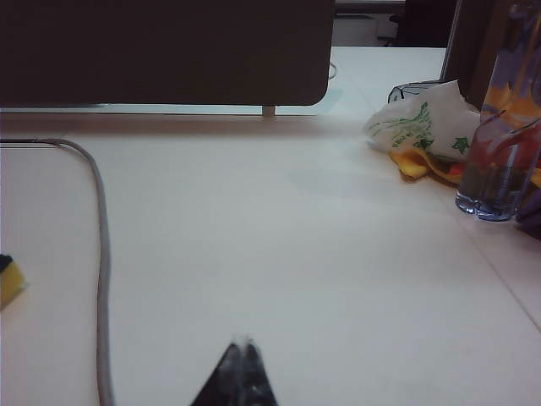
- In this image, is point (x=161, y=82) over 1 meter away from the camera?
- No
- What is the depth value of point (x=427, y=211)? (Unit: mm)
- Close to 417 millimeters.
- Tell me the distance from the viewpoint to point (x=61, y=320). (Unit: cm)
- About 28.5 centimeters.
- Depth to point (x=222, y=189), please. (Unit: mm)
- Its depth is about 454 millimeters.
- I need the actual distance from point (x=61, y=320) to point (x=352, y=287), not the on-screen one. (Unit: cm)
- Somewhere around 22.5 centimeters.
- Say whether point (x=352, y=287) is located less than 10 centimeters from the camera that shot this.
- No
